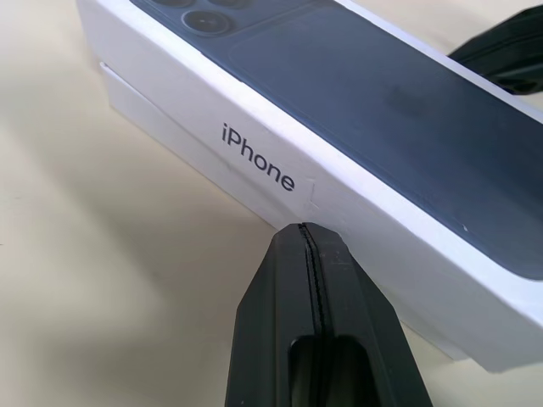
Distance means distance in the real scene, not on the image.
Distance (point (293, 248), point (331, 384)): 1 inch
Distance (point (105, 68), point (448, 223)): 5 inches
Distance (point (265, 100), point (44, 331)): 3 inches
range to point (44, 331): 4 inches
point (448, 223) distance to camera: 3 inches
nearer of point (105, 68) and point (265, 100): Point (265, 100)
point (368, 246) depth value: 3 inches
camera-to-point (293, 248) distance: 3 inches
